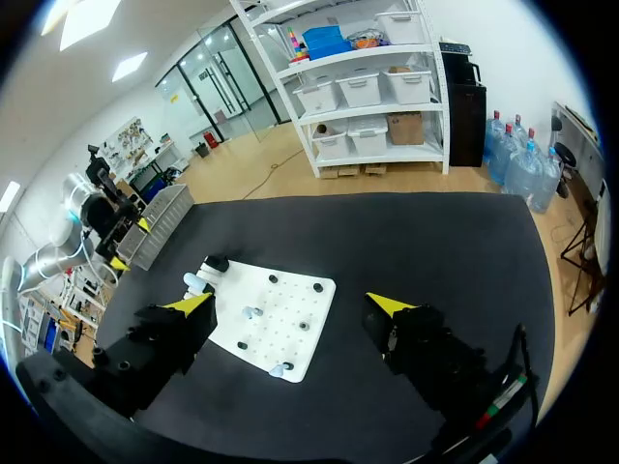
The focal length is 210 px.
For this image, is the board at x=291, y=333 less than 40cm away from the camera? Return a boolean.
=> true
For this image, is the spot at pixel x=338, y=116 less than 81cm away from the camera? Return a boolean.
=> false
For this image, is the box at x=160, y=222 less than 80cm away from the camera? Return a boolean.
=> true
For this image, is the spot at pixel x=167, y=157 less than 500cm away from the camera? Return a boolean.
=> true
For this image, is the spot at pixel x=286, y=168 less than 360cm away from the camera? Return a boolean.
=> true
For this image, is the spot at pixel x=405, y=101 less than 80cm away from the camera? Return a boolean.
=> false
